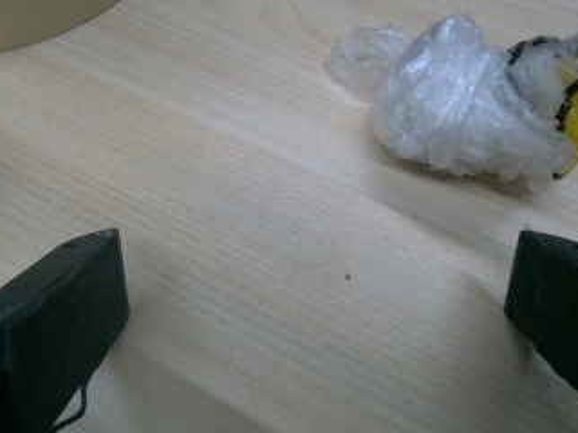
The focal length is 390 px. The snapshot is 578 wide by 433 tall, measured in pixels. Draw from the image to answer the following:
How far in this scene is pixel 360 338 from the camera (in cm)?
9.4

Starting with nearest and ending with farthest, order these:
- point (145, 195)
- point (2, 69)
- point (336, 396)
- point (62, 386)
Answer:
point (62, 386) → point (336, 396) → point (145, 195) → point (2, 69)

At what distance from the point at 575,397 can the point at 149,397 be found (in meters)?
0.096

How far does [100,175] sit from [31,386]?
72 millimetres

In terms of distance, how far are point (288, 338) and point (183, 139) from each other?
0.067 m

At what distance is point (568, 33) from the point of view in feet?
0.478

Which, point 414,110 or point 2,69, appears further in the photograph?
point 2,69

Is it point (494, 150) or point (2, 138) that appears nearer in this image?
point (494, 150)

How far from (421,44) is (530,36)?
7.0cm

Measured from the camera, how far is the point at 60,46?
138mm

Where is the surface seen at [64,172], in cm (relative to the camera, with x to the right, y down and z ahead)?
(-6.7, -1.3, 11.4)

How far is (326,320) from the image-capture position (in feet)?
0.315

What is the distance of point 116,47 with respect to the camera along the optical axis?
0.138 metres

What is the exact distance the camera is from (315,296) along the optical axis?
9.9 cm

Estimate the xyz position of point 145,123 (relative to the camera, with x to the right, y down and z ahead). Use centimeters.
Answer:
(-4.5, -2.9, 12.2)

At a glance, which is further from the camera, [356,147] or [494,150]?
[356,147]

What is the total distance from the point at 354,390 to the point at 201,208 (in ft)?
0.200

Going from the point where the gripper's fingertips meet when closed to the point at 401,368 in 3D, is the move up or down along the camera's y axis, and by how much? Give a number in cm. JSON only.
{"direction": "down", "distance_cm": 2.7}

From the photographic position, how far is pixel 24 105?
12.5 cm

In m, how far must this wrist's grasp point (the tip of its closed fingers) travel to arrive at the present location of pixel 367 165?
0.030

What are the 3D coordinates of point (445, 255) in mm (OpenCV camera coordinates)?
(41, 10, 105)

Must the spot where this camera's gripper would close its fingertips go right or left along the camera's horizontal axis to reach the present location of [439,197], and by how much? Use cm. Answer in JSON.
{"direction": "right", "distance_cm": 3.7}

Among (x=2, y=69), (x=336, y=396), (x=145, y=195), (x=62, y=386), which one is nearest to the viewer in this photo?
(x=62, y=386)

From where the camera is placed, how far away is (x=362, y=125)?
0.124 meters

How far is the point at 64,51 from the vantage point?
137 mm

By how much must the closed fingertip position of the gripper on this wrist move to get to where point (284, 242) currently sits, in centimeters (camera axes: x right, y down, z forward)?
(-0.7, -0.2, -0.8)
